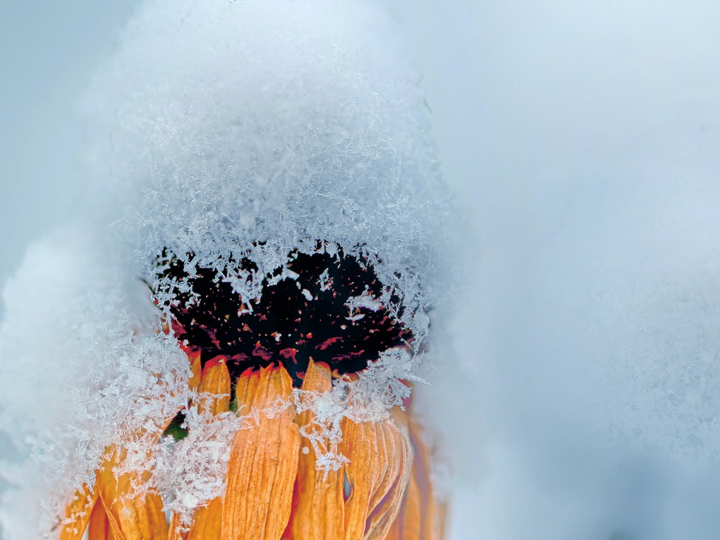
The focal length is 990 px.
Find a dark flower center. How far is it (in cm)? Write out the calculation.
Pixel: (283, 312)
Edges: (160, 302), (409, 329)
Apparent size = √((409 − 160)² + (329 − 302)²) = 250 px
Actual size ≈ 1.8 cm
Distance from the camera = focal length × actual size ÷ apparent size = 990 × 1.8 ÷ 250 = 7.1 cm
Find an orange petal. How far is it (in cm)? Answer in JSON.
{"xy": [248, 516], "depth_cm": 7.0}
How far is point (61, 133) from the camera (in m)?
0.084
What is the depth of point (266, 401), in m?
0.072
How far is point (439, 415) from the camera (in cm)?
7.8
